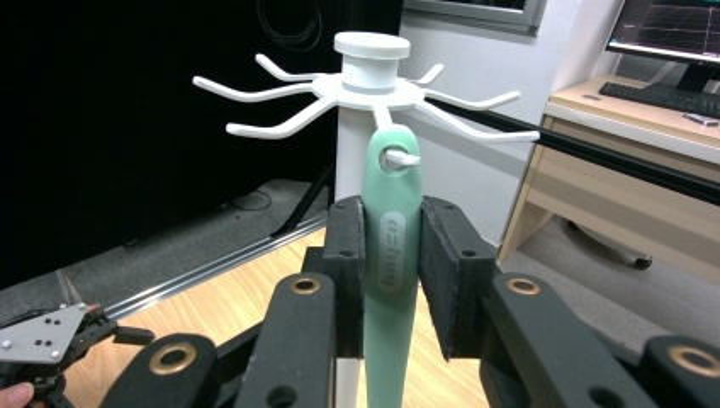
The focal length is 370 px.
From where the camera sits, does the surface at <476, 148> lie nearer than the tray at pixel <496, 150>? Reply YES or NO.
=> I don't see the tray anywhere in the frame.
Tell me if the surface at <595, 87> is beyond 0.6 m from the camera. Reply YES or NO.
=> YES
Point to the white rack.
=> <369, 87>
